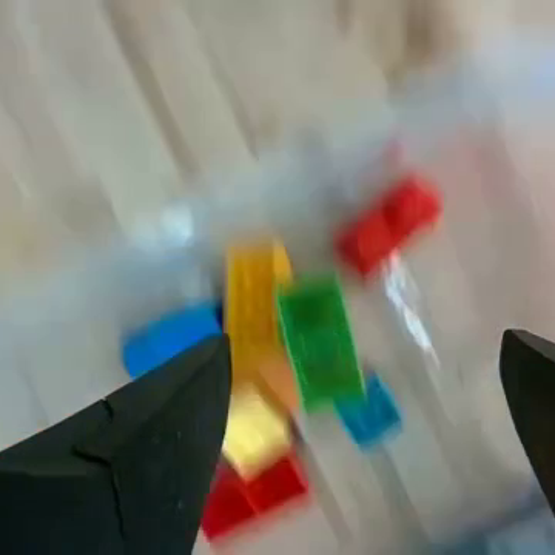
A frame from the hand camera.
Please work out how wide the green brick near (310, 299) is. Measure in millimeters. About 32 mm
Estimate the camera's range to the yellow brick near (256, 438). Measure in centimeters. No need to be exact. About 27 cm
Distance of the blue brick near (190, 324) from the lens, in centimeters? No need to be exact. About 27 cm
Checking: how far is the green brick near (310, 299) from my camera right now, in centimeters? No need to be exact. About 25 cm
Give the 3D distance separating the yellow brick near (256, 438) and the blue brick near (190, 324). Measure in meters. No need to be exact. About 0.07 m
